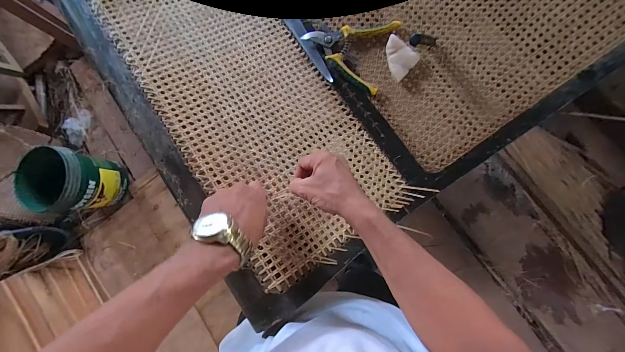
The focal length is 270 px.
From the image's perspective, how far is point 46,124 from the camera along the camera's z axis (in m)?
1.583

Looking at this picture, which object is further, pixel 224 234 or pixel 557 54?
pixel 557 54

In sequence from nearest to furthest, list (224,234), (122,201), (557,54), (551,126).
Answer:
1. (224,234)
2. (557,54)
3. (551,126)
4. (122,201)

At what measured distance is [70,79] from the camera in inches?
60.33

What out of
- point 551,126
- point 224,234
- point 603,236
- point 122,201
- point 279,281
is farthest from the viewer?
point 122,201

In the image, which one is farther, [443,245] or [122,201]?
[122,201]

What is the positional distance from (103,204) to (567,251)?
6.647ft

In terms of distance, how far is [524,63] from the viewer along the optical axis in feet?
1.568

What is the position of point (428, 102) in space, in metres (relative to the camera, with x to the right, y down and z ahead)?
(0.216, -0.136, 0.506)

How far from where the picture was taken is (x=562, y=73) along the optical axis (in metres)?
0.462

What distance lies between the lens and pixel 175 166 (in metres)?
0.453

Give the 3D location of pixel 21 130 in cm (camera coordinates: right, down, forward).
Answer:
(-148.1, -23.3, 138.4)

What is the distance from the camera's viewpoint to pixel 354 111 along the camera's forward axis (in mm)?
538

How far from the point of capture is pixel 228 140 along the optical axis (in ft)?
1.543

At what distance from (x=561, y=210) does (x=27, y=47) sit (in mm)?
2957

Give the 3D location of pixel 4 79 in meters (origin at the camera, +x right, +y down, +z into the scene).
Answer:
(-1.753, -0.550, 1.548)

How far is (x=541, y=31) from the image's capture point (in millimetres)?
473

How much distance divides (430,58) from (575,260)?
1092mm

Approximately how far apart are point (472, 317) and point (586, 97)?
1.837 feet

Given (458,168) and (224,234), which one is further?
(458,168)

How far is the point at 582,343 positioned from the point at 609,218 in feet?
1.591

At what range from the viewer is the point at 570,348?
1.037 m

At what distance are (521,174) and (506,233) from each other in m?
0.261
